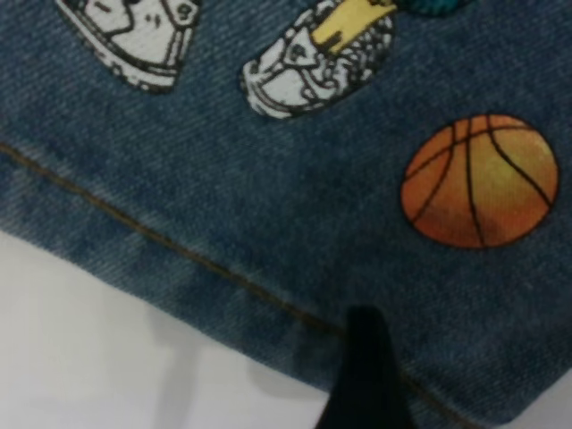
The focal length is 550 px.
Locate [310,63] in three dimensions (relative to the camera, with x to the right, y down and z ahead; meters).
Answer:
(0.004, -0.034, 0.118)

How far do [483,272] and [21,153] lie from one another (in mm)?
109

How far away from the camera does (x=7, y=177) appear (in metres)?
0.126

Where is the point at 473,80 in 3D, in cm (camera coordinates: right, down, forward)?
(3.8, -2.9, 11.5)

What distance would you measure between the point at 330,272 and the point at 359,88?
0.142ft

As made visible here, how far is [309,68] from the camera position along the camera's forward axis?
11.8cm

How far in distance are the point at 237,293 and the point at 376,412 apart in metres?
0.055

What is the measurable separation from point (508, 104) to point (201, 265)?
77mm

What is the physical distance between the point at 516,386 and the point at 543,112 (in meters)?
0.063

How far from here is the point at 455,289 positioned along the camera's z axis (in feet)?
0.423

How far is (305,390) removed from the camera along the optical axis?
5.76 inches

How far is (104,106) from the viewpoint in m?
0.123

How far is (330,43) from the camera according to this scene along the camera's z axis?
116mm

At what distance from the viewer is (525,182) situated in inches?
4.76

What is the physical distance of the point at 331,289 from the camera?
0.132 meters

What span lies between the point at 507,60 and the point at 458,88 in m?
0.011

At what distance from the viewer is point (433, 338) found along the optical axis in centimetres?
13.0

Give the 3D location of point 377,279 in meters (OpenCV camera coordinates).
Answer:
(0.020, 0.014, 0.130)
